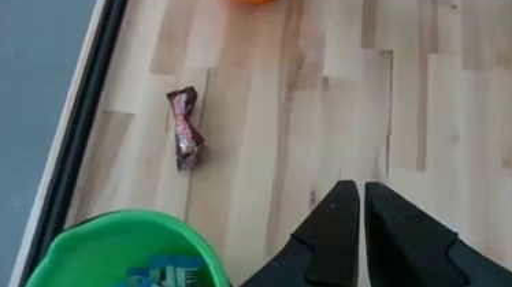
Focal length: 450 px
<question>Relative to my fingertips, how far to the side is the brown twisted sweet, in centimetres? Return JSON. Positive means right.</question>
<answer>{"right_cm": -16.8}</answer>
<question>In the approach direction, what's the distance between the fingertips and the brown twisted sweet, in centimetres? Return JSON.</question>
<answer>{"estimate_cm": 37.4}</answer>
